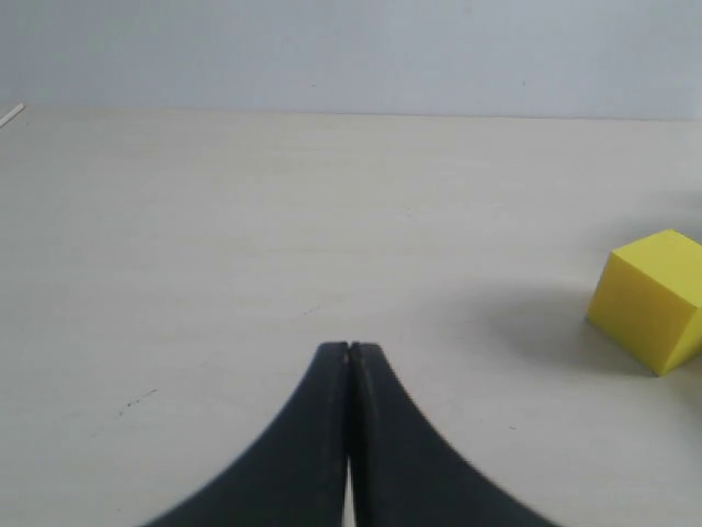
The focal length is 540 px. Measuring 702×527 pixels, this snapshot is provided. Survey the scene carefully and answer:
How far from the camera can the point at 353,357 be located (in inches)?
4.22

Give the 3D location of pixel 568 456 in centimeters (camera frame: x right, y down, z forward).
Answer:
(11.5, 11.3, 28.5)

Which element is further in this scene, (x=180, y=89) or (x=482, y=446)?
(x=180, y=89)

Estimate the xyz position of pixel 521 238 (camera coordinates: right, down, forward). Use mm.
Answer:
(145, 0, 454)

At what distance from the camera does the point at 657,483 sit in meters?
0.272

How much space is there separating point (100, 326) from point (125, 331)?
19mm

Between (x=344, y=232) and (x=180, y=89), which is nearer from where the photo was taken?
(x=344, y=232)

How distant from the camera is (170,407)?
1.024 ft

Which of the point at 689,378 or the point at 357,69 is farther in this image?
the point at 357,69

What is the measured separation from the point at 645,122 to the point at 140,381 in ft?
2.066

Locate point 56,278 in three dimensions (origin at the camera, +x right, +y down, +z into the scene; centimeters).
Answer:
(-21.8, 2.9, 40.7)

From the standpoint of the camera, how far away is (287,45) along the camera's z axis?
61.6 cm

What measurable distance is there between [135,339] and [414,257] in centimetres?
21.3

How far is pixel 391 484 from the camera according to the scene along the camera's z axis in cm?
6.7

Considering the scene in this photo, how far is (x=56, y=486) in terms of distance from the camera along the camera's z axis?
0.274 meters

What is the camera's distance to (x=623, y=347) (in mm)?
350

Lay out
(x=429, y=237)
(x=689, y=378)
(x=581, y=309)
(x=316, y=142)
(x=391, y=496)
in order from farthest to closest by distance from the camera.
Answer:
(x=316, y=142) → (x=429, y=237) → (x=581, y=309) → (x=689, y=378) → (x=391, y=496)

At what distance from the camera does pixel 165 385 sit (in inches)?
12.85

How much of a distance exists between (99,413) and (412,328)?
0.647 feet

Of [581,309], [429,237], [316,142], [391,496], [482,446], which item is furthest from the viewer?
[316,142]

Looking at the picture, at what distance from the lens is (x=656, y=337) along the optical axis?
0.323 m

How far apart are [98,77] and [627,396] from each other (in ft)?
2.059

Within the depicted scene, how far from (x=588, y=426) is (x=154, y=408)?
24.4cm
